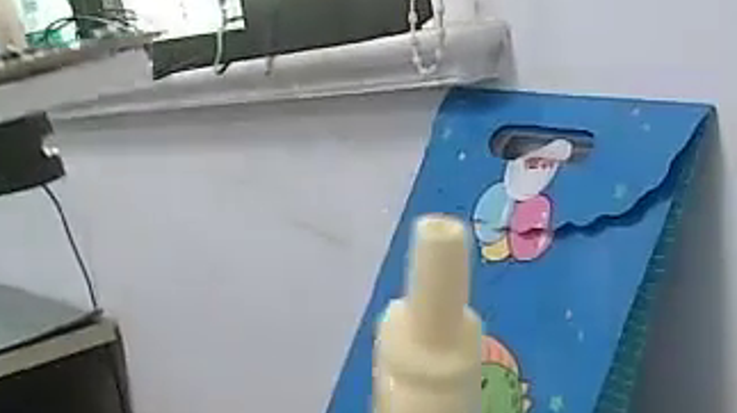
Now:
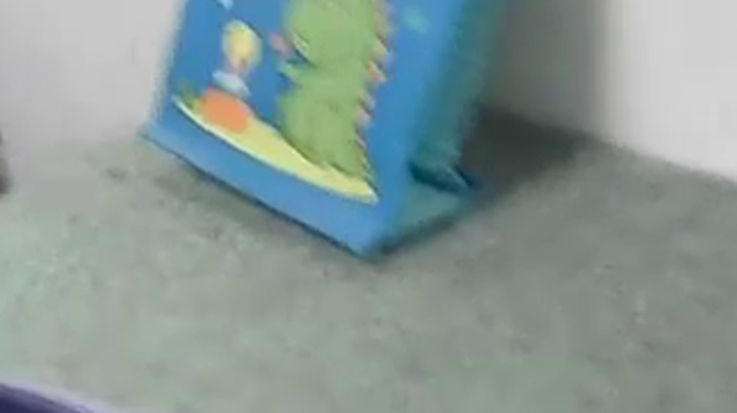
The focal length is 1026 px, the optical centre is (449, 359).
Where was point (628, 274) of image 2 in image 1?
out of view
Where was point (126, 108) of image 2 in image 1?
out of view
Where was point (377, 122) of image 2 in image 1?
out of view
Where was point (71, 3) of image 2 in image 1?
[236, 366]
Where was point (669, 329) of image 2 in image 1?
out of view
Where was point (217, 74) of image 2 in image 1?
out of view
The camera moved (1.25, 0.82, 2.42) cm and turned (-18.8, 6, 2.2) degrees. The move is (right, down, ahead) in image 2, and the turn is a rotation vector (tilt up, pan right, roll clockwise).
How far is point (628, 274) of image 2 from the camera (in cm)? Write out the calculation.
Same point in image 1: out of view, so can't triangulate
Estimated depth ≈ 44.6 cm
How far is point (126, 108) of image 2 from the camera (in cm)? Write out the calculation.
Same point in image 1: out of view, so can't triangulate
Estimated depth ≈ 84.7 cm
